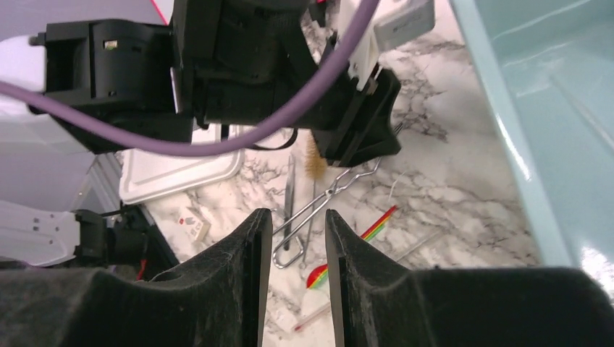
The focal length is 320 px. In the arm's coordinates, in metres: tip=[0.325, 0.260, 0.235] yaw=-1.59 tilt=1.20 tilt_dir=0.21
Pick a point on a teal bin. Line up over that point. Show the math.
Teal bin: at (540, 41)
Where the gripper would land: (409, 239)
Gap right in the picture ≈ 0.140 m
Gap up in the picture ≈ 0.167 m
Picture right, in the arm's axes = (cos(yaw), sin(yaw)) = (cos(-1.59), sin(-1.59)) = (-0.019, -1.000)
Picture up, in the arm's axes = (-sin(yaw), cos(yaw)) = (1.000, -0.019)
Move = gap right × picture right + gap up × picture up = 0.140 × (-0.019, -1.000) + 0.167 × (1.000, -0.019) = (0.164, -0.143) m
New position = tip + move = (0.325, 0.260) + (0.164, -0.143) = (0.489, 0.117) m
Distance to move = √(0.164² + (-0.143)²) = 0.218 m
Lined up before the move (within 0.02 m)? 0.218 ≥ 0.02, so no
